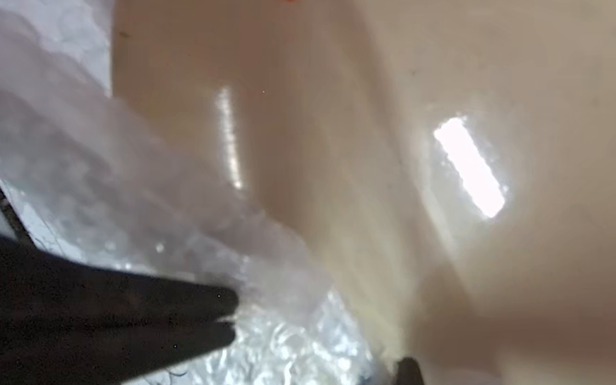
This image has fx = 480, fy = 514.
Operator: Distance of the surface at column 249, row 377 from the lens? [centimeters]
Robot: Depth: 15.4 centimeters.
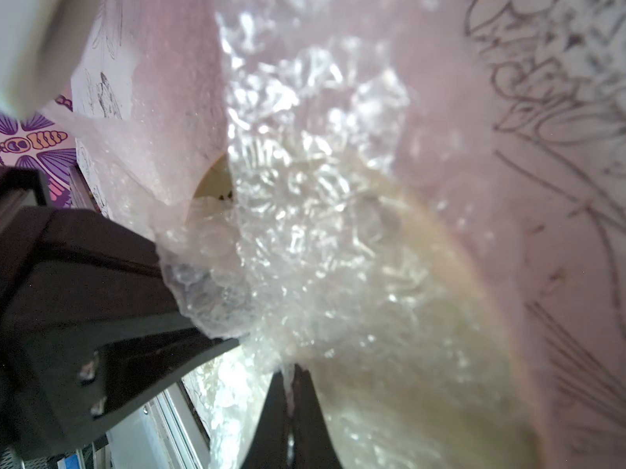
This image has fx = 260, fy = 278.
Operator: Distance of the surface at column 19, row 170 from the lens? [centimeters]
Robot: Depth: 8.9 centimeters.
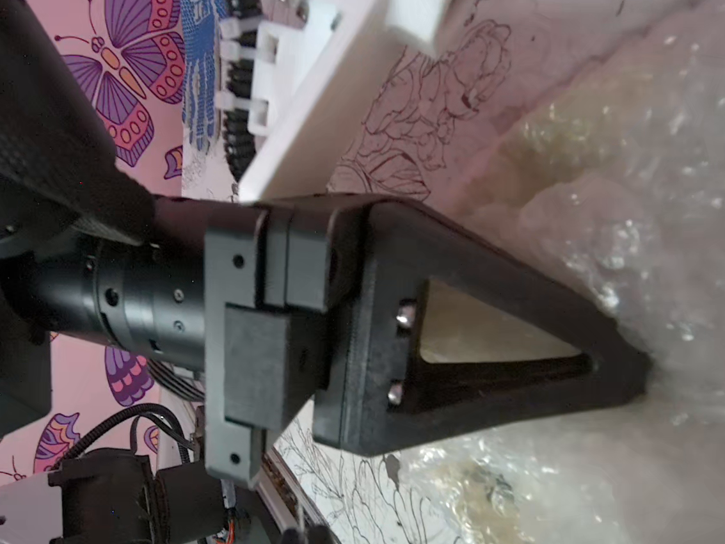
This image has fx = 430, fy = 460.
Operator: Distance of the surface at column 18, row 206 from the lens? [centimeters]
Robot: Depth: 10.1 centimeters.
